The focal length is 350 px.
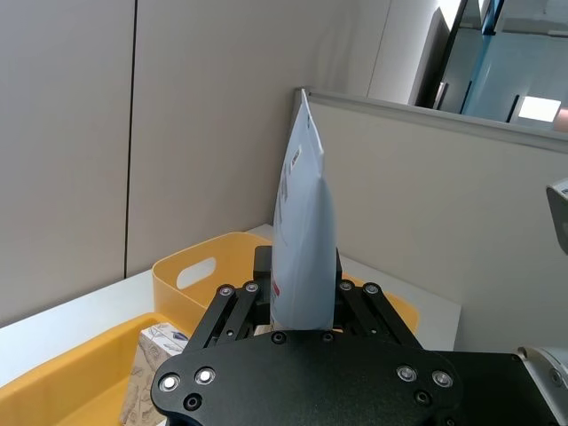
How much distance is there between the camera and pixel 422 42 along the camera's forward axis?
1.194 metres

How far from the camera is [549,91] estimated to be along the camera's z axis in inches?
80.03

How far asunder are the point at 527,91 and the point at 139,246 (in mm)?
2406

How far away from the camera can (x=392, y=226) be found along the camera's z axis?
757mm

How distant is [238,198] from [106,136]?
1.173ft

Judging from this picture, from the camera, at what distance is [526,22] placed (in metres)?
2.037

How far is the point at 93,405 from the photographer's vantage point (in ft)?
1.189

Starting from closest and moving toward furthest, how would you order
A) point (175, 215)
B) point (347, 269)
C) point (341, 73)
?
point (175, 215) < point (347, 269) < point (341, 73)

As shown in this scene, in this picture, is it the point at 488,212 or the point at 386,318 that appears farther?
the point at 488,212

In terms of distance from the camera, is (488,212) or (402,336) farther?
(488,212)

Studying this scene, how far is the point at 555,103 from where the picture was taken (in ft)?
6.668

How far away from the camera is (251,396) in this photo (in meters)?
0.103

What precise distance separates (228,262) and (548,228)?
55.5cm

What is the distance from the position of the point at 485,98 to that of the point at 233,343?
2572mm

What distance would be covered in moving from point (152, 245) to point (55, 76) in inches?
12.60

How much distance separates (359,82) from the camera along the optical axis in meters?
1.092

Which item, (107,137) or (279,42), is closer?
(107,137)

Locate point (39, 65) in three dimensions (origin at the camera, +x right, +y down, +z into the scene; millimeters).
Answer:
(-259, -158, 367)

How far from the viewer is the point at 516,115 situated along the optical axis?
7.015ft

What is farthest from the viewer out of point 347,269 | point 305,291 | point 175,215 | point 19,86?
point 347,269

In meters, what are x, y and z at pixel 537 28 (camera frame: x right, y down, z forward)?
(1.482, -1.077, 2.018)

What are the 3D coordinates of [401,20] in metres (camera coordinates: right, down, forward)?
(0.345, -0.561, 1.007)

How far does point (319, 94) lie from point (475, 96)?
190.1 centimetres
